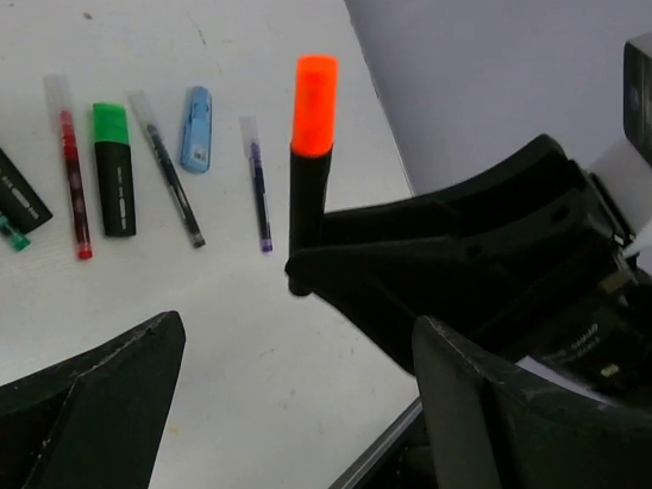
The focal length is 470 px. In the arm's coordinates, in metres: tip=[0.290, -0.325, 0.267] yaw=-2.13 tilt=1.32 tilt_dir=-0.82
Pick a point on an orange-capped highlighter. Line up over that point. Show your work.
Orange-capped highlighter: pixel (314, 77)
Going straight down, the gripper lands at: (49, 377)
Error right in the picture ≈ -0.003 m
Error up in the picture ≈ 0.088 m
Picture right, in the arm's axes = (cos(yaw), sin(yaw)) = (cos(-2.13), sin(-2.13)) = (-0.531, -0.848)
Picture up, in the arm's axes = (-sin(yaw), cos(yaw)) = (0.848, -0.531)
Move = error right × picture right + error up × picture up = -0.003 × (-0.531, -0.848) + 0.088 × (0.848, -0.531) = (0.076, -0.044) m
New position = tip + move = (0.290, -0.325) + (0.076, -0.044) = (0.366, -0.369) m
Distance to move = √(0.076² + (-0.044)²) = 0.088 m
Already lined up (within 0.02 m)? 0.088 ≥ 0.02, so no
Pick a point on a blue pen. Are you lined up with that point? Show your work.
Blue pen: pixel (248, 124)
Going straight down, the gripper lands at: (49, 377)
Error right in the picture ≈ 0.139 m
Error up in the picture ≈ 0.266 m
Picture right, in the arm's axes = (cos(yaw), sin(yaw)) = (cos(-2.13), sin(-2.13)) = (-0.531, -0.848)
Picture up, in the arm's axes = (-sin(yaw), cos(yaw)) = (0.848, -0.531)
Move = error right × picture right + error up × picture up = 0.139 × (-0.531, -0.848) + 0.266 × (0.848, -0.531) = (0.152, -0.259) m
New position = tip + move = (0.290, -0.325) + (0.152, -0.259) = (0.442, -0.584) m
Distance to move = √(0.152² + (-0.259)²) = 0.300 m
Lined up (within 0.02 m)? 0.300 ≥ 0.02, so no
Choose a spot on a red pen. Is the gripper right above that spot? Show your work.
Red pen: pixel (57, 94)
Going straight down, the gripper lands at: (49, 377)
Error right in the picture ≈ -0.034 m
Error up in the picture ≈ 0.207 m
Picture right, in the arm's axes = (cos(yaw), sin(yaw)) = (cos(-2.13), sin(-2.13)) = (-0.531, -0.848)
Picture up, in the arm's axes = (-sin(yaw), cos(yaw)) = (0.848, -0.531)
Move = error right × picture right + error up × picture up = -0.034 × (-0.531, -0.848) + 0.207 × (0.848, -0.531) = (0.194, -0.081) m
New position = tip + move = (0.290, -0.325) + (0.194, -0.081) = (0.484, -0.406) m
Distance to move = √(0.194² + (-0.081)²) = 0.210 m
Lined up (within 0.02 m)? 0.210 ≥ 0.02, so no
